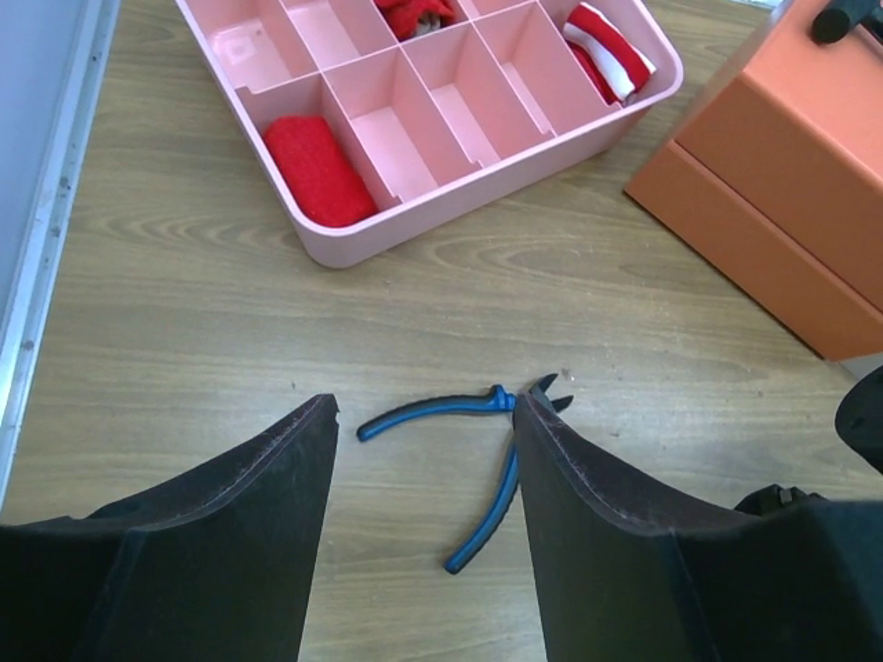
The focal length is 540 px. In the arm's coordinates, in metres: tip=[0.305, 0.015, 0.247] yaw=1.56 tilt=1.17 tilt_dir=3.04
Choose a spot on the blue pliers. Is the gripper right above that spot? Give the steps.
Blue pliers: pixel (498, 400)
Where the gripper would land: (367, 459)
Error right in the picture ≈ 0.086 m
Error up in the picture ≈ 0.038 m
Picture right, in the arm's axes = (cos(yaw), sin(yaw)) = (cos(1.56), sin(1.56)) = (0.011, 1.000)
Picture up, in the arm's axes = (-sin(yaw), cos(yaw)) = (-1.000, 0.011)
Move = error right · picture right + error up · picture up = 0.086 · (0.011, 1.000) + 0.038 · (-1.000, 0.011) = (-0.037, 0.086) m
Target = tip + move = (0.305, 0.015) + (-0.037, 0.086) = (0.268, 0.101) m
Distance to move = √((-0.037)² + 0.086²) = 0.094 m
Lined up (within 0.02 m)? 0.094 ≥ 0.02, so no
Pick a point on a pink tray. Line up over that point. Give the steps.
Pink tray: pixel (436, 109)
Where the gripper would land: (367, 459)
Error right in the picture ≈ 0.033 m
Error up in the picture ≈ 0.228 m
Picture right, in the arm's axes = (cos(yaw), sin(yaw)) = (cos(1.56), sin(1.56)) = (0.011, 1.000)
Picture up, in the arm's axes = (-sin(yaw), cos(yaw)) = (-1.000, 0.011)
Move = error right · picture right + error up · picture up = 0.033 · (0.011, 1.000) + 0.228 · (-1.000, 0.011) = (-0.228, 0.036) m
Target = tip + move = (0.305, 0.015) + (-0.228, 0.036) = (0.077, 0.051) m
Distance to move = √((-0.228)² + 0.036²) = 0.231 m
Lined up to begin with (within 0.02 m)? 0.231 ≥ 0.02, so no
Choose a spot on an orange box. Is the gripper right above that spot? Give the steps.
Orange box: pixel (765, 179)
Where the gripper would land: (367, 459)
Error right in the picture ≈ 0.253 m
Error up in the picture ≈ 0.180 m
Picture right, in the arm's axes = (cos(yaw), sin(yaw)) = (cos(1.56), sin(1.56)) = (0.011, 1.000)
Picture up, in the arm's axes = (-sin(yaw), cos(yaw)) = (-1.000, 0.011)
Move = error right · picture right + error up · picture up = 0.253 · (0.011, 1.000) + 0.180 · (-1.000, 0.011) = (-0.177, 0.255) m
Target = tip + move = (0.305, 0.015) + (-0.177, 0.255) = (0.128, 0.270) m
Distance to move = √((-0.177)² + 0.255²) = 0.310 m
Lined up (within 0.02 m)? 0.310 ≥ 0.02, so no
